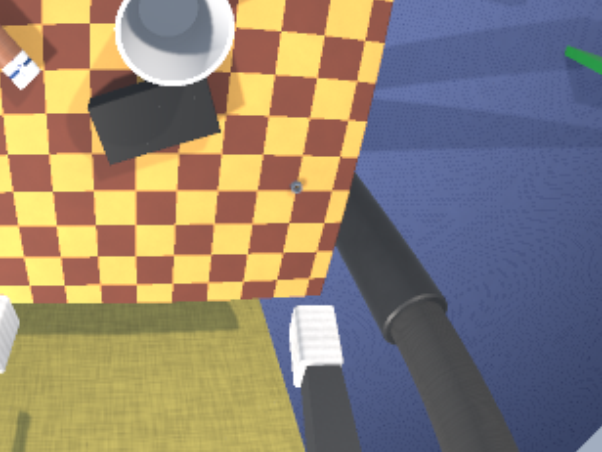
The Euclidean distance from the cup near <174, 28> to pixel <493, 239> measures 1.7 meters.
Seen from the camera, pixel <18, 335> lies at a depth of 0.6 meters.
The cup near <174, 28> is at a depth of 0.3 meters.
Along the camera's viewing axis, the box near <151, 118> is 0.3 meters out.
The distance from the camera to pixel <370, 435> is 2.5 meters.
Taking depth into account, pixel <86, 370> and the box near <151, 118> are 0.5 meters apart.
